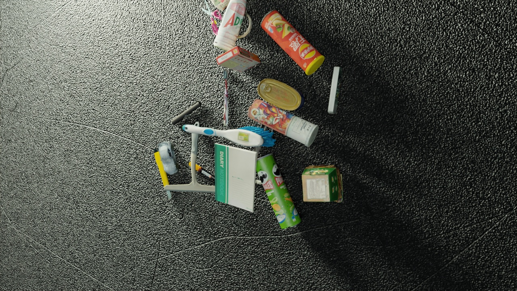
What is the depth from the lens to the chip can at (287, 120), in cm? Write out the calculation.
Opposite edges: (250, 105), (315, 137)
Actual size parallel to the image plane ~ 22.3 cm
Size in the image = sqrt((315 - 250)**2 + (137 - 105)**2) = 72 px
Focal length ~ 370 px
Distance = focal length * actual size / size in the image = 370 * 22.3 / 72 = 114.6 cm
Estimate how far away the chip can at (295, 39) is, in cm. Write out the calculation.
Opposite edges: (265, 15), (318, 68)
Actual size parallel to the image plane ~ 22.6 cm
Size in the image = sqrt((318 - 265)**2 + (68 - 15)**2) = 75 px
Distance = focal length * actual size / size in the image = 370 * 22.6 / 75 = 111.5 cm
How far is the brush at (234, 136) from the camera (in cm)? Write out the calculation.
Opposite edges: (184, 131), (272, 138)
Actual size parallel to the image plane ~ 28.7 cm
Size in the image = sqrt((272 - 184)**2 + (138 - 131)**2) = 88 px
Distance = focal length * actual size / size in the image = 370 * 28.7 / 88 = 120.7 cm
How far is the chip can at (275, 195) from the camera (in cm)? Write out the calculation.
Opposite edges: (261, 157), (291, 227)
Actual size parallel to the image plane ~ 24.0 cm
Size in the image = sqrt((291 - 261)**2 + (227 - 157)**2) = 76 px
Distance = focal length * actual size / size in the image = 370 * 24.0 / 76 = 116.8 cm
